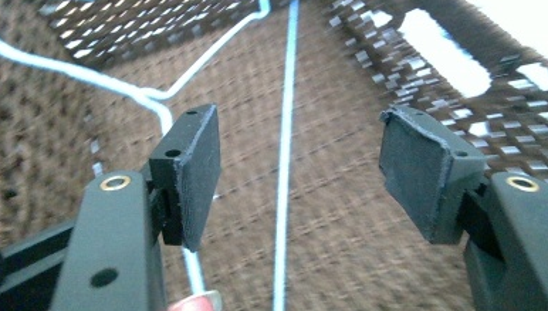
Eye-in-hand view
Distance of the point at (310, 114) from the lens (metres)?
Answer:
0.270 m
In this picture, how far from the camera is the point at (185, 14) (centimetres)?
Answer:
30.7 cm
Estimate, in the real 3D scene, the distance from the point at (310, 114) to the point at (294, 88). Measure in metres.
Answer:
0.031 m
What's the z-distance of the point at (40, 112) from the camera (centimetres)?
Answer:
18.2 cm
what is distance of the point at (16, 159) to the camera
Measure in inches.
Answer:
5.6 in
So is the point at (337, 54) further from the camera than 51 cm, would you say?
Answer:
no
